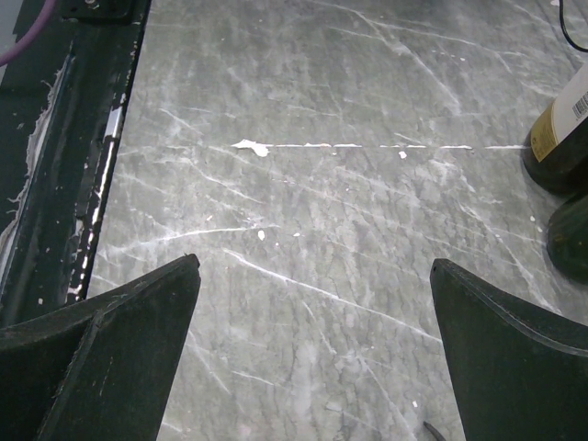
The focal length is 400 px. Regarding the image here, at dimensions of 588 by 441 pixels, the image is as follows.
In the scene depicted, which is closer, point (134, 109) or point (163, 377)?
point (163, 377)

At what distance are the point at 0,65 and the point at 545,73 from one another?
518mm

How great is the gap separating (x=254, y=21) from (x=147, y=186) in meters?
0.205

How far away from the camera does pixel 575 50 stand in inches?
14.83

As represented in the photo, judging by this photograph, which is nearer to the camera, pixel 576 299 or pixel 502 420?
pixel 502 420

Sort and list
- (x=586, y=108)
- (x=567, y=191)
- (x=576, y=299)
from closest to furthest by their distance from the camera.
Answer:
(x=586, y=108), (x=576, y=299), (x=567, y=191)

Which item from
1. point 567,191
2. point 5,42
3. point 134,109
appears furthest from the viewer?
point 5,42

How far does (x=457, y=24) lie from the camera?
1.303ft

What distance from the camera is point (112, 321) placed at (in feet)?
0.314

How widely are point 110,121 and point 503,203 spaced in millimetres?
359

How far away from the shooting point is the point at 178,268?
135 mm

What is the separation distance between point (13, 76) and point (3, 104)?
3.2 centimetres

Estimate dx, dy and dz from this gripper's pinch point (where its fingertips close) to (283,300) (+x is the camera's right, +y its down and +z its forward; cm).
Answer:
(-1.5, 4.4, 16.1)

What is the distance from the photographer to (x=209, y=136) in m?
0.368

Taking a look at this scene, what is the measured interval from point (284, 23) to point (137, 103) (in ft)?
0.550

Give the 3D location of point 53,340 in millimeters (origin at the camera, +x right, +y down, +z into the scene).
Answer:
(-44, 22, 78)

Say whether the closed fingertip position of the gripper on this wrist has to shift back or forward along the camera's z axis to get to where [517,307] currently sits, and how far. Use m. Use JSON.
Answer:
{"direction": "back", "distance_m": 0.058}

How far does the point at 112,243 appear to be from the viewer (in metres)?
0.337

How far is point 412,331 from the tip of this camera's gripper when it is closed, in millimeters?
180

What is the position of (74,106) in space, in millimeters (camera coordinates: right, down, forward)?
(-203, -107, 387)

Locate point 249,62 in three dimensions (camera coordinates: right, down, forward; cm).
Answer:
(-4.3, -15.6, 39.6)

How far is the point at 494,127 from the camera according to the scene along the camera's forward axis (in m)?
0.352

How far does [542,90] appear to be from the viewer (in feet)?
1.190

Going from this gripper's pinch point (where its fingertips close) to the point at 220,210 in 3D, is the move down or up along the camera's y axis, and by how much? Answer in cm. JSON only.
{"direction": "up", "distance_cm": 2.6}

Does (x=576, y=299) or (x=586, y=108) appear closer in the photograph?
(x=586, y=108)

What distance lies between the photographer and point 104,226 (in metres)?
0.344

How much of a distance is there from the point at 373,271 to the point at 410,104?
166mm
